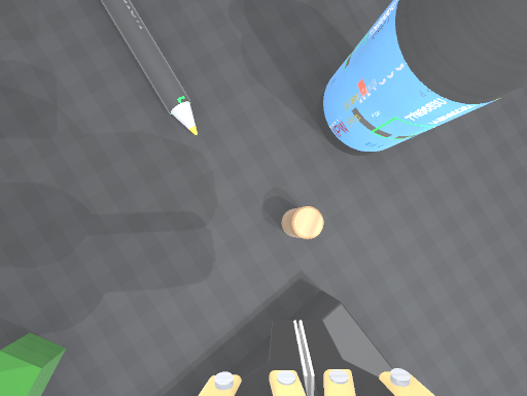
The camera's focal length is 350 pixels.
What is the two-direction offset between the gripper axis and the marker? No need to be exact.
=> Needs 8 cm left and 11 cm up to point at the marker.
What is the two-direction offset between the gripper axis and the block seen at (x=28, y=365)? No need to be exact.
=> Needs 13 cm left and 5 cm down to point at the block seen at (x=28, y=365).
What is the two-direction offset between the gripper axis and the bottle? No need to be exact.
=> Needs 5 cm right and 9 cm up to point at the bottle.
What is the two-direction offset between the gripper axis and the surface at (x=11, y=33)? No need to be exact.
=> Needs 17 cm left and 13 cm up to point at the surface at (x=11, y=33).
What is the two-direction offset between the gripper axis and the surface at (x=116, y=371)? No need to be exact.
=> Needs 10 cm left and 8 cm down to point at the surface at (x=116, y=371).
Does the TCP fall short of the cylinder after 4 cm along its heading? Reply YES or NO.
=> YES.
Can you tell me the distance from the gripper's fingers to the surface at (x=233, y=259)? No need to be exact.
=> Distance is 12 cm.
